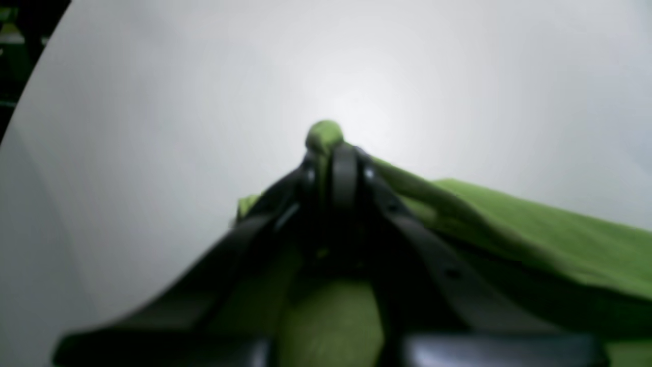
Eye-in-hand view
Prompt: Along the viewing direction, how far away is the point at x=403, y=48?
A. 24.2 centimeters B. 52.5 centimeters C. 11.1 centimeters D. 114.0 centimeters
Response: A

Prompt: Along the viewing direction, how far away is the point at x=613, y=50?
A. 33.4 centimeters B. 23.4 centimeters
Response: B

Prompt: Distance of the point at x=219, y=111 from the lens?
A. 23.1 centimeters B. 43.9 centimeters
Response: A

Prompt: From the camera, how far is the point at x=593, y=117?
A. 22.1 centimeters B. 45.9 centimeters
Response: A

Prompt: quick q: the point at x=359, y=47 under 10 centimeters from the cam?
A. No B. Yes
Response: A

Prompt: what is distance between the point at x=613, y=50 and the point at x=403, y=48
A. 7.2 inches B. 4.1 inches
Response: A

